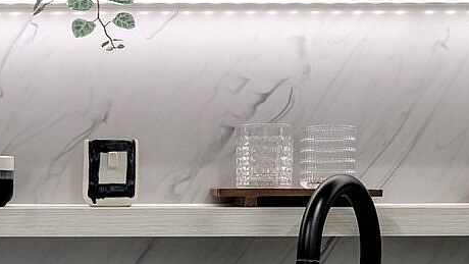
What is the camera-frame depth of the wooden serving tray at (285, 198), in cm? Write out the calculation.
Edges: (209, 197), (381, 197)
Physical size across the line of sight ≈ 24.5 cm
Size in the image = 381 - 209 = 172 px
Focal length ≈ 1020 px
Distance from the camera = focal length × physical size / size in the image = 1020 × 24.5 / 172 = 145.3 cm
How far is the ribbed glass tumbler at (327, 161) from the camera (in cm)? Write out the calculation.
Edges: (314, 125), (313, 189)
Physical size across the line of sight ≈ 9.6 cm
Size in the image = √((314 - 313)² + (189 - 125)²) = 64 px
Distance from the camera = focal length × physical size / size in the image = 1020 × 9.6 / 64 = 153.0 cm
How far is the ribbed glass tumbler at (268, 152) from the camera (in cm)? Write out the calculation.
Edges: (264, 123), (264, 189)
Physical size across the line of sight ≈ 9.9 cm
Size in the image = 189 - 123 = 66 px
Distance from the camera = focal length × physical size / size in the image = 1020 × 9.9 / 66 = 153.0 cm
